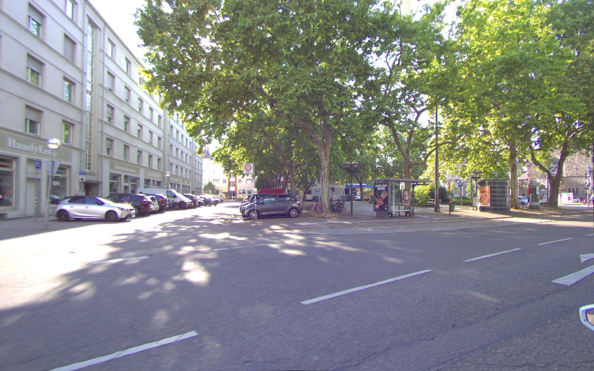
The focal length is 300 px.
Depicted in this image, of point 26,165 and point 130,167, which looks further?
point 130,167

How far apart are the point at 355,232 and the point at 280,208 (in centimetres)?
840

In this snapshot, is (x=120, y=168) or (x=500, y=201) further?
(x=120, y=168)

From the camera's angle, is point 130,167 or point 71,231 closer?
point 71,231

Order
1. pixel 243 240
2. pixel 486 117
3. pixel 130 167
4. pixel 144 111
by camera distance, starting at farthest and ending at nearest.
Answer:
pixel 144 111 > pixel 130 167 > pixel 486 117 > pixel 243 240

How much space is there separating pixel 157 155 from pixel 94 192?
18299 millimetres

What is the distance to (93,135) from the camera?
26429 millimetres

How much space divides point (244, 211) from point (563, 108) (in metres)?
20.8

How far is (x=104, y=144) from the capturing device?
2860 centimetres

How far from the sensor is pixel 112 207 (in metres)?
17.5

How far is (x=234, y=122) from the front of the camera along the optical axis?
40081mm

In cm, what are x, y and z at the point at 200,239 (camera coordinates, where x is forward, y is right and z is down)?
(917, -299, 150)

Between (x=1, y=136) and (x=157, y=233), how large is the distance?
13.7 meters

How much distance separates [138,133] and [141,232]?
1215 inches

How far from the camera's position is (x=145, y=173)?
38.8 metres

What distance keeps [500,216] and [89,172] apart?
32327 mm

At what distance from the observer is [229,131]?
1484 inches

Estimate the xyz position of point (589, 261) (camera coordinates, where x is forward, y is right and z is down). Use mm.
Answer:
(6357, 6064, 1481)

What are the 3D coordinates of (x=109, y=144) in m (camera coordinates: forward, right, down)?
(29.64, -18.41, -4.09)

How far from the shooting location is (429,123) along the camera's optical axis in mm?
24196

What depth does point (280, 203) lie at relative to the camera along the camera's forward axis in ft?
62.5

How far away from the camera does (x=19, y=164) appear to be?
17.9 metres

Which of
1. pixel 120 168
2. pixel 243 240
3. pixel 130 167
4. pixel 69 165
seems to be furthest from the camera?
pixel 130 167
